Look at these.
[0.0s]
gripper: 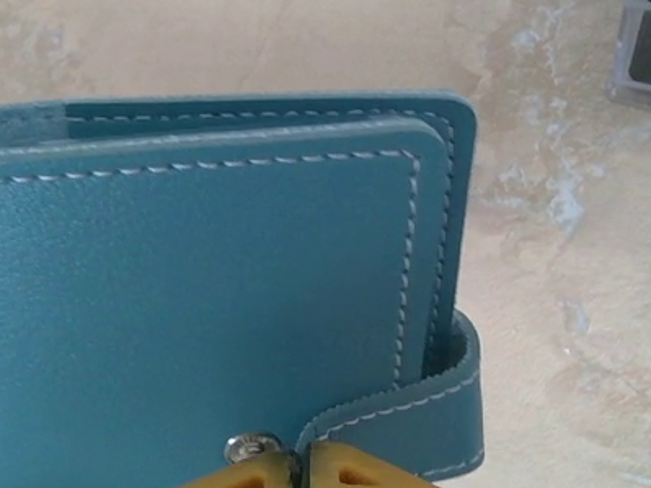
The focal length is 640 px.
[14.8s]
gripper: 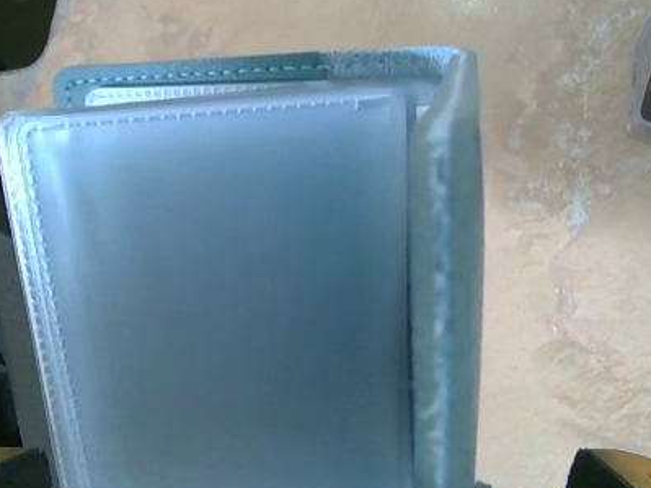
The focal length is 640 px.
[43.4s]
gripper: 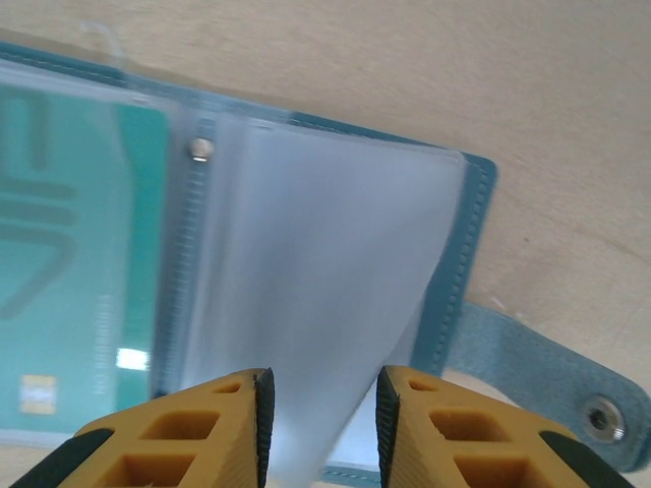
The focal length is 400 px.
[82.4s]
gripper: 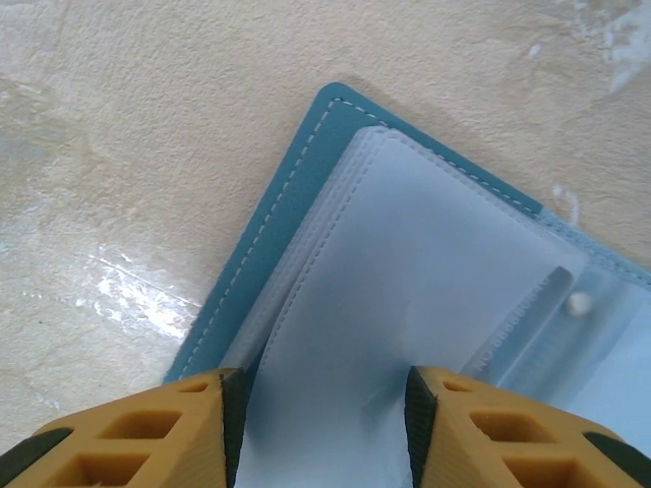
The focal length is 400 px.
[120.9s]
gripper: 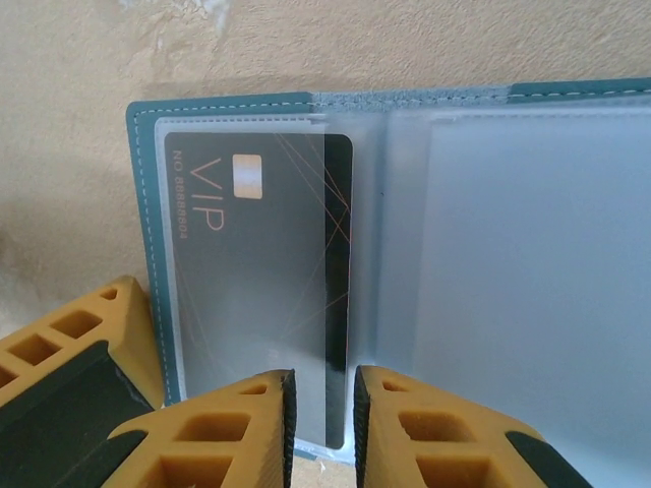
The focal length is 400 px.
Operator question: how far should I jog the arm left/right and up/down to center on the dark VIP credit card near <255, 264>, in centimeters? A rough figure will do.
Left: 2 centimetres / up: 2 centimetres
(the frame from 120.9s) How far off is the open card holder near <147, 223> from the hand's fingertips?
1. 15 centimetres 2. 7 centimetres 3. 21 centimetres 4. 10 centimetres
2.
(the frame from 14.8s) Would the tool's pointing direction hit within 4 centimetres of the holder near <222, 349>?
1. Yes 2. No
1.
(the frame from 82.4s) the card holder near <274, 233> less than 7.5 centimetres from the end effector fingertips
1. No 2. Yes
2.
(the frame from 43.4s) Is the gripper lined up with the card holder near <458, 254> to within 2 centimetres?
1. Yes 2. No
2.
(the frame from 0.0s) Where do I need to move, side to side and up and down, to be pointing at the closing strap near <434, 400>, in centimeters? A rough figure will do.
Right: 2 centimetres / up: 1 centimetre
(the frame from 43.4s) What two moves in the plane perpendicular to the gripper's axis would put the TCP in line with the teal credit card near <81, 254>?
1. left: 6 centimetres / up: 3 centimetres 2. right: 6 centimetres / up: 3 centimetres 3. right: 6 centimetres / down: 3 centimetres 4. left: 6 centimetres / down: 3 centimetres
1.
